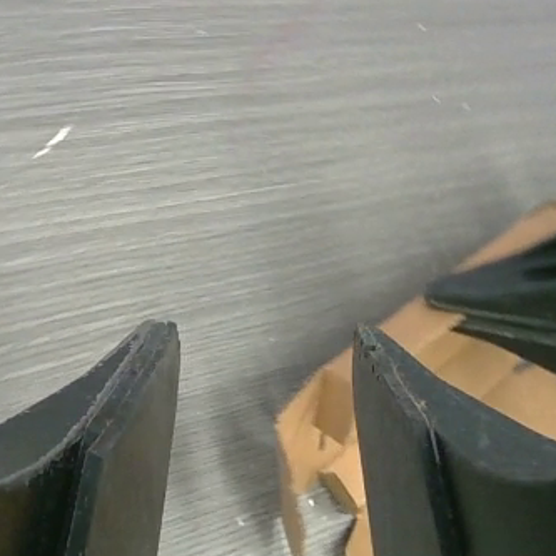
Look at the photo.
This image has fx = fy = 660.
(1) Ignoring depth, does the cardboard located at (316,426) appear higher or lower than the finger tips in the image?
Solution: lower
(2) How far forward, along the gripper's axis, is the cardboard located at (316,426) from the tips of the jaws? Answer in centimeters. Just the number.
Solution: 3.4
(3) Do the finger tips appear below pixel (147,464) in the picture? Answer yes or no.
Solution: no
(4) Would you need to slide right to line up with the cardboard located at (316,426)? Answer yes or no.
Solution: yes
